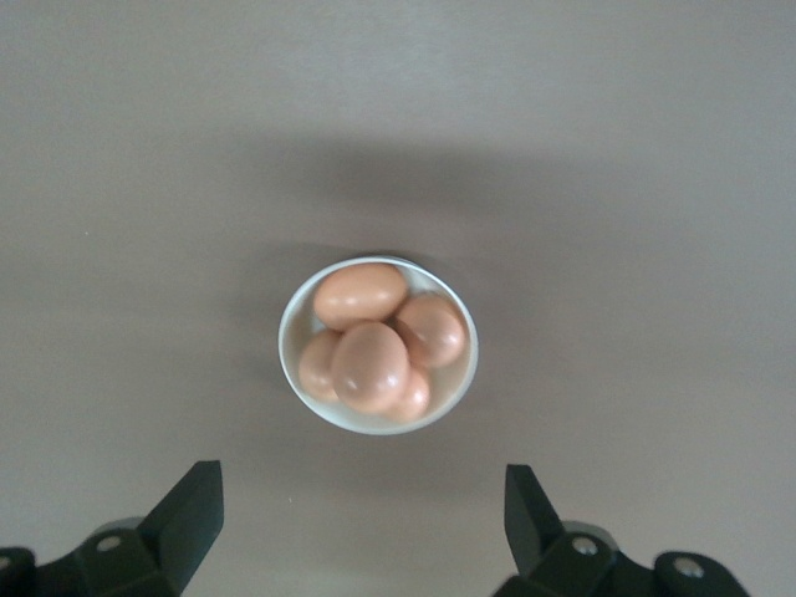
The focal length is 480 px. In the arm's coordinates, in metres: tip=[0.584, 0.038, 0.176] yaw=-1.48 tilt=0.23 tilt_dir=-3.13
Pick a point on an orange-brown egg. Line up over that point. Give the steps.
Orange-brown egg: at (429, 326)
Going straight down, the gripper lands at: (383, 332)
Error right in the picture ≈ 0.027 m
Error up in the picture ≈ 0.001 m
Picture right, in the arm's axes = (cos(yaw), sin(yaw)) = (cos(-1.48), sin(-1.48)) = (0.091, -0.996)
Picture up, in the arm's axes = (-sin(yaw), cos(yaw)) = (0.996, 0.091)
Move = error right × picture right + error up × picture up = 0.027 × (0.091, -0.996) + 0.001 × (0.996, 0.091) = (0.003, -0.027) m
Goal = tip + move = (0.584, 0.038) + (0.003, -0.027) = (0.587, 0.011) m
Distance to move = √(0.003² + (-0.027)²) = 0.027 m
Lined up to begin with (within 0.02 m)? 0.027 ≥ 0.02, so no
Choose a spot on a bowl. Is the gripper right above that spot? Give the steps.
Bowl: at (300, 323)
Going straight down, the gripper lands at: (383, 332)
Error right in the picture ≈ -0.053 m
Error up in the picture ≈ -0.004 m
Picture right, in the arm's axes = (cos(yaw), sin(yaw)) = (cos(-1.48), sin(-1.48)) = (0.091, -0.996)
Picture up, in the arm's axes = (-sin(yaw), cos(yaw)) = (0.996, 0.091)
Move = error right × picture right + error up × picture up = -0.053 × (0.091, -0.996) + (-0.004) × (0.996, 0.091) = (-0.009, 0.052) m
Goal = tip + move = (0.584, 0.038) + (-0.009, 0.052) = (0.575, 0.090) m
Distance to move = √((-0.009)² + 0.052²) = 0.053 m
Lined up (within 0.02 m)? 0.053 ≥ 0.02, so no
